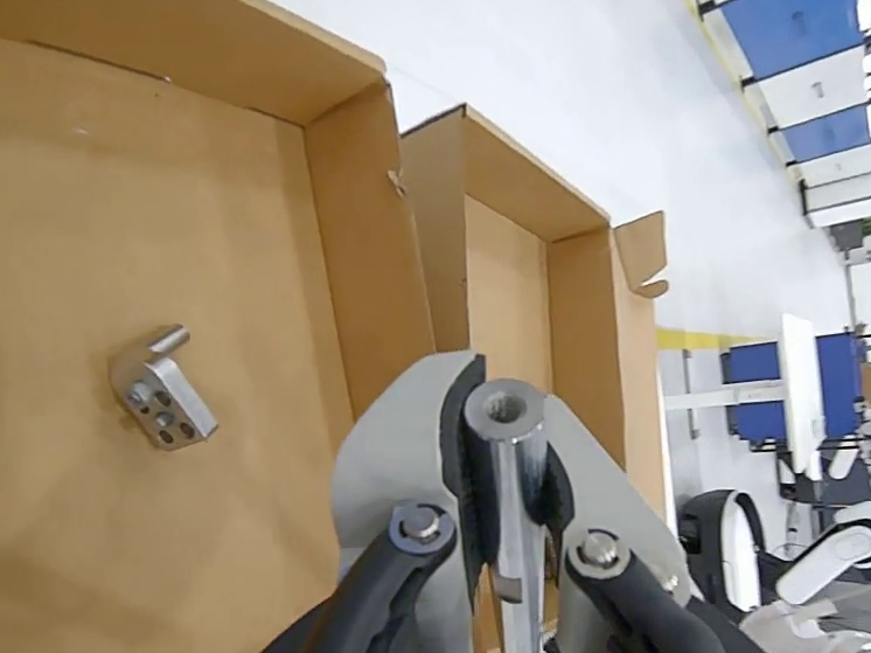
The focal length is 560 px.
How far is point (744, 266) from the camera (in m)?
4.244
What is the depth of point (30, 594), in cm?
18.3
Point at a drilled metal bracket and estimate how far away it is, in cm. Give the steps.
Pixel: (152, 387)
Edges: (145, 342), (178, 449)
Apparent size = √((178 - 145)² + (449 - 342)²) = 112 px
Actual size ≈ 4.4 cm
Depth = focal length · actual size / apparent size = 560 · 4.4 / 112 = 22.0 cm
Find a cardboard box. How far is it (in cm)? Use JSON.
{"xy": [58, 143], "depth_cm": 20.1}
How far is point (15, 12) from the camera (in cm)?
17.6
